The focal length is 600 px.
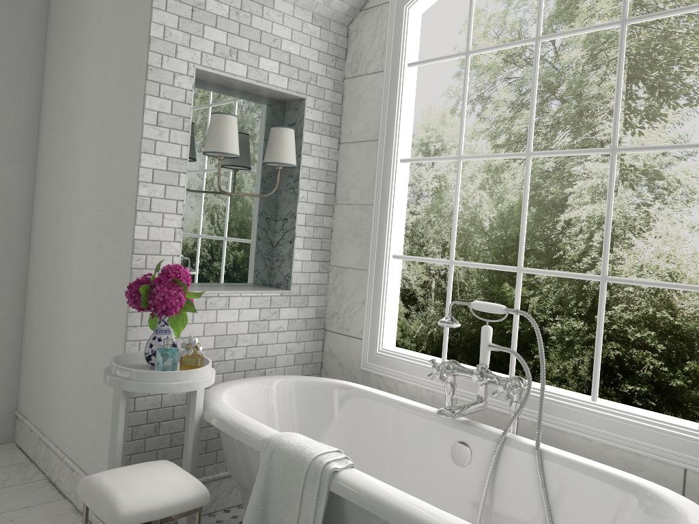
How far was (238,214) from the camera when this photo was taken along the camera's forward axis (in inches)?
133

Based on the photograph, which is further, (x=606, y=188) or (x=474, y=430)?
(x=606, y=188)

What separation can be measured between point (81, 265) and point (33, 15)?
178 cm

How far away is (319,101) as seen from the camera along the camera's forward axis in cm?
348

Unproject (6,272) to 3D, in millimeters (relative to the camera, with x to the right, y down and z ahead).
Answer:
(-2169, 228, 3824)

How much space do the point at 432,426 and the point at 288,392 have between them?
77 centimetres

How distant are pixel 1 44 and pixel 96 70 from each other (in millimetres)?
993

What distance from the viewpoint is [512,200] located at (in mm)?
8533

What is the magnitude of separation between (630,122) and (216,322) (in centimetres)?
623

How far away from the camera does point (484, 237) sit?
8.84 metres

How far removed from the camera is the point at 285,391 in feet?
9.88

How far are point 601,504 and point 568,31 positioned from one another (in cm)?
188

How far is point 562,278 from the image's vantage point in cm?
793

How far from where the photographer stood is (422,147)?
9.80 metres

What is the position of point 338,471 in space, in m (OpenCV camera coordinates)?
(-0.04, 0.74, 1.90)

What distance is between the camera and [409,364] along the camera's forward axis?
3106 mm

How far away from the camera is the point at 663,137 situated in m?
7.11

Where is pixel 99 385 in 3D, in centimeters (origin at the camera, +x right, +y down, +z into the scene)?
(-123, 73, 296)

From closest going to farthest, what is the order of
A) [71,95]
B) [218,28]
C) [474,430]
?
[474,430] → [218,28] → [71,95]

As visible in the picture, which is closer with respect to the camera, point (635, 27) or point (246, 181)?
point (246, 181)

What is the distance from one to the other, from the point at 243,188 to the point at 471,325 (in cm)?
623

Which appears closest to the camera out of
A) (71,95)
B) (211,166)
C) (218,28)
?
(218,28)

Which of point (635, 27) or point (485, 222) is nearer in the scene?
point (635, 27)
